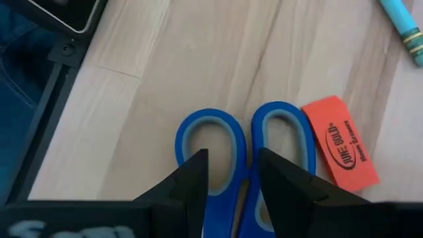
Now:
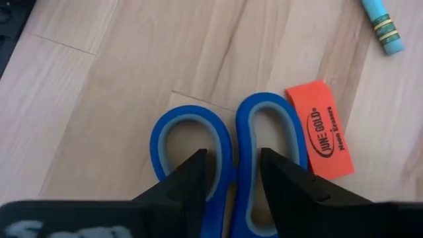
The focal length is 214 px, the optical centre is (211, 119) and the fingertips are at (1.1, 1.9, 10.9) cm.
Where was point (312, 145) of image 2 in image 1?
[333, 158]
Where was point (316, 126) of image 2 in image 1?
[335, 140]
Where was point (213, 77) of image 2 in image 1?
[245, 93]
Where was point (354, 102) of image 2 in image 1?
[385, 113]
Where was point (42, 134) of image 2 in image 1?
[99, 145]
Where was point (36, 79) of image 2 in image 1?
[93, 100]
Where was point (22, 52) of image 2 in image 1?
[83, 79]
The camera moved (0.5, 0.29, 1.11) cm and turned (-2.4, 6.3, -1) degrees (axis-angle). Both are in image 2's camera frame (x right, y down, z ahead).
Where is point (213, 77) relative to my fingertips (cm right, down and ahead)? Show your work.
Same point in image 1: (245, 93)
Lens distortion: small
With the camera's turn undone = (245, 93) rotated by (2.4, -6.3, 1) degrees = (222, 85)
Disparity in x = 222 - 213 = 9 px, too small to triangulate
Depth: about 11.2 cm
Right of the camera = (x - centre x) * depth / focal length = (213 - 211) * 11.2 / 214 = 0.1 cm
Down from the camera = (y - centre y) * depth / focal length = (77 - 119) * 11.2 / 214 = -2.2 cm
From the fingertips = (right, down, depth) - fingertips = (0.1, -2.2, 11.2) - (1.1, 1.9, 10.9) = (-1.0, -4.1, 0.3) cm
Between the fingers? no
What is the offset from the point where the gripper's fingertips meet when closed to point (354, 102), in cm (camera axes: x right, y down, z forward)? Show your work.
Same point in image 1: (385, 113)
Lens distortion: small
With the camera's turn undone = (385, 113) rotated by (2.4, -6.3, 1) degrees = (349, 107)
Disparity in x = 349 - 354 = -5 px, too small to triangulate
Depth: about 11.1 cm
Right of the camera = (x - centre x) * depth / focal length = (354 - 211) * 11.1 / 214 = 7.4 cm
Down from the camera = (y - centre y) * depth / focal length = (102 - 119) * 11.1 / 214 = -0.9 cm
From the fingertips = (right, down, depth) - fingertips = (7.4, -0.9, 11.1) - (1.1, 1.9, 10.9) = (6.3, -2.8, 0.2) cm
Between the fingers? no
